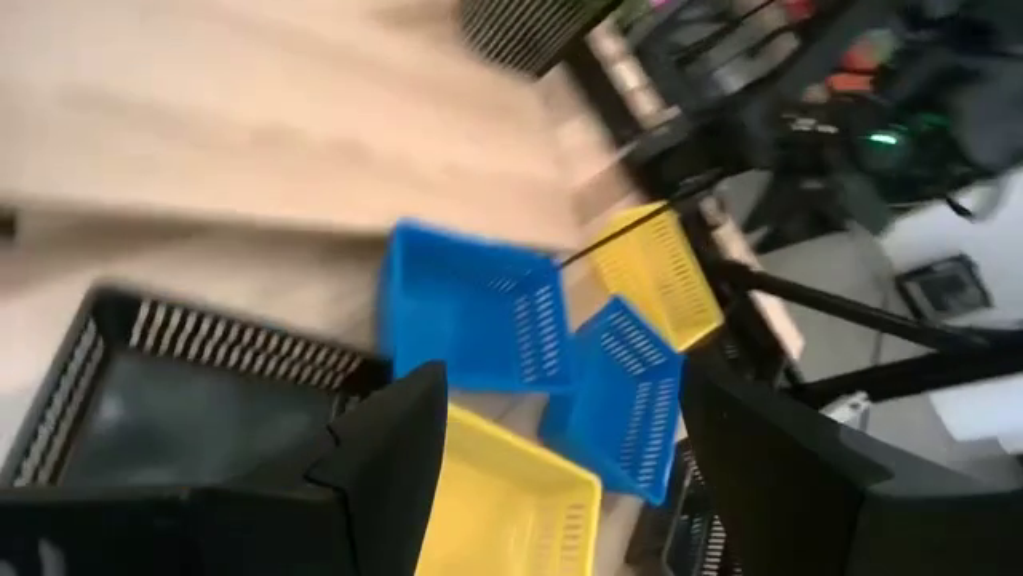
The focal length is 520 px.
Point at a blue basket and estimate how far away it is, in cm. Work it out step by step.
Pixel: (470, 306)
Endpoints: (465, 389), (492, 241)
Apparent size = sqrt((492 - 465)^2 + (389 - 241)^2) = 150 px
Real size ≈ 11.6 cm
Depth = focal length * real size / apparent size = 520 * 11.6 / 150 = 40.2 cm
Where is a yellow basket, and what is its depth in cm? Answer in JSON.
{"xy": [517, 501], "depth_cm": 40.2}
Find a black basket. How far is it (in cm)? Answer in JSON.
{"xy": [186, 389], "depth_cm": 28.9}
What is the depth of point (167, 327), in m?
0.270
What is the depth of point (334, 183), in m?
0.348
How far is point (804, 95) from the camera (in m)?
0.579
